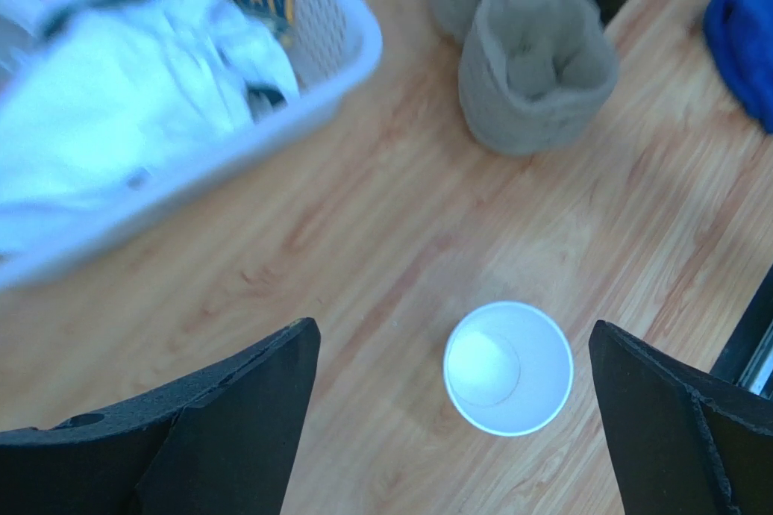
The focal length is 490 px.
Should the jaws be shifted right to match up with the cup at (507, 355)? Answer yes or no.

yes

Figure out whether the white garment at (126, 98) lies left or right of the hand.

left

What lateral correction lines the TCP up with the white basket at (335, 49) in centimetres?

left: 9.9 centimetres

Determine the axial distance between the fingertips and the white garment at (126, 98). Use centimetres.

~22.3 centimetres

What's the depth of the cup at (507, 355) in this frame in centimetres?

~41.0 centimetres

